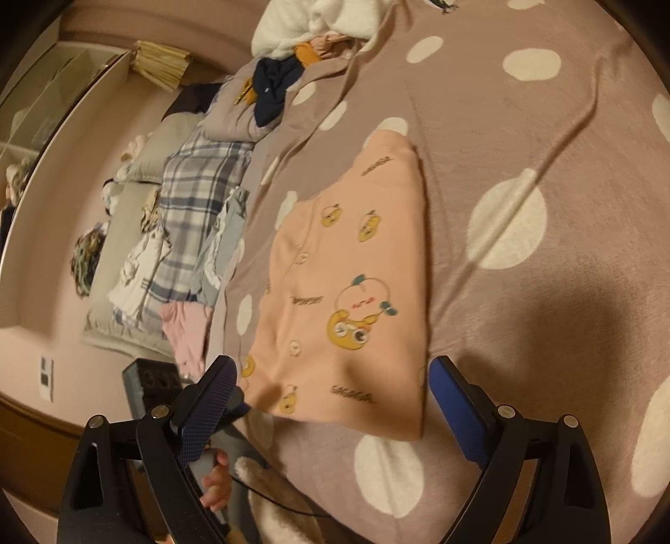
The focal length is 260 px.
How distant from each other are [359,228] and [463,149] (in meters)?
0.105

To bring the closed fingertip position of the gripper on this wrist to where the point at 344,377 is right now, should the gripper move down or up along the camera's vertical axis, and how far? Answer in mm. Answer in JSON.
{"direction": "down", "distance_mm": 20}

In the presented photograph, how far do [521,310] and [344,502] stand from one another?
19.5 cm

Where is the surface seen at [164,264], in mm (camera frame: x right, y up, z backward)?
(-492, 67, -634)

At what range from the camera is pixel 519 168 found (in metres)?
0.120

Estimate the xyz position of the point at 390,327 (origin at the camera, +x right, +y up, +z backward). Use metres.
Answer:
(0.032, -0.023, -0.147)

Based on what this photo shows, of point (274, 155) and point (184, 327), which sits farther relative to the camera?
point (184, 327)

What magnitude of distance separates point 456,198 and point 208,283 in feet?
1.989

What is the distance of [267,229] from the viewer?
42.3cm

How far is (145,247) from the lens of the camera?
655 mm

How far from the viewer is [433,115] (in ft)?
0.638

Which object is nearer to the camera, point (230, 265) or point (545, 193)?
point (545, 193)

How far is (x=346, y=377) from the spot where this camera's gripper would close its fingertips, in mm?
33

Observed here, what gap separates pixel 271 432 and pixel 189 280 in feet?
1.744

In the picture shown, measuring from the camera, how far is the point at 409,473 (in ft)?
0.416

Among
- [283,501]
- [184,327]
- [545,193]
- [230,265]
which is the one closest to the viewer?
[545,193]

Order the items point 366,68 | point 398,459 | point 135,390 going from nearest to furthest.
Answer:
point 398,459 < point 135,390 < point 366,68

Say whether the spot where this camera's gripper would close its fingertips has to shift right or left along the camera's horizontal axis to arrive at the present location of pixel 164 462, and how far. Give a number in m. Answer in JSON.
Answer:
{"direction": "left", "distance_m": 0.047}

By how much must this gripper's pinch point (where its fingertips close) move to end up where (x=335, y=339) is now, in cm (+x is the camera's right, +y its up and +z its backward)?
(0.0, 0.3, -3.6)

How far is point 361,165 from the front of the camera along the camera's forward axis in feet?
0.719

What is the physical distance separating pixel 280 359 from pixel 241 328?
0.740ft

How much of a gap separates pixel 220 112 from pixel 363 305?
89.5 cm

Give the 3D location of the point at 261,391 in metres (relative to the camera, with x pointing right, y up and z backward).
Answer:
(-0.063, -0.091, -0.207)

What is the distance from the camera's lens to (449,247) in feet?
0.503

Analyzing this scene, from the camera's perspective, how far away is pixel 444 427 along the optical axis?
4.79 inches

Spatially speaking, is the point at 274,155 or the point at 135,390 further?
the point at 274,155

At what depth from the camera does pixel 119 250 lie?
73.0cm
